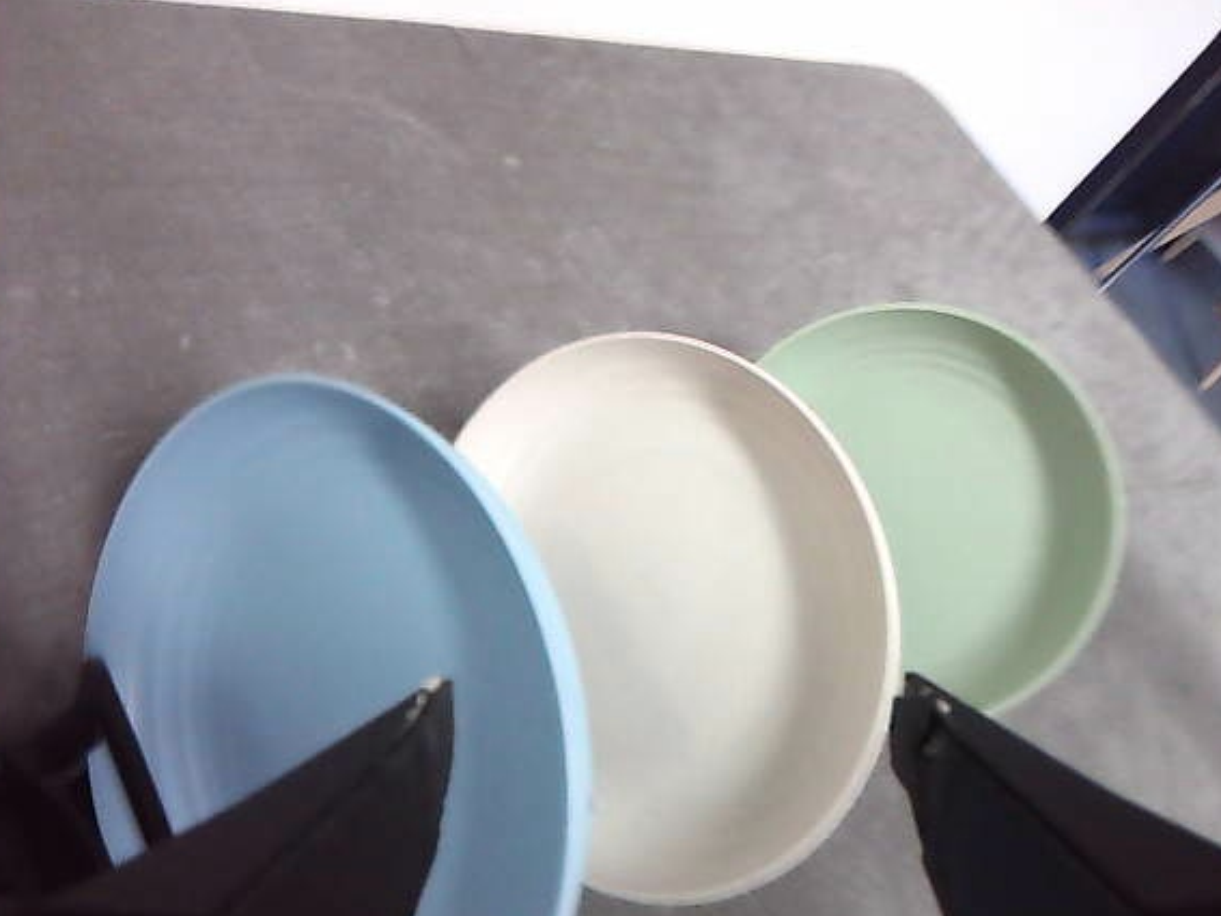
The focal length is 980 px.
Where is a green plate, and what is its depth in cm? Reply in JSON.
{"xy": [985, 458], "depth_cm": 46.4}
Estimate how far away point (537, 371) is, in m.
0.370
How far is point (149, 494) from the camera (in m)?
0.311
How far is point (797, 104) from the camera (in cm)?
86.9
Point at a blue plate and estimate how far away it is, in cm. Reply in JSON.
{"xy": [309, 559], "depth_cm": 30.7}
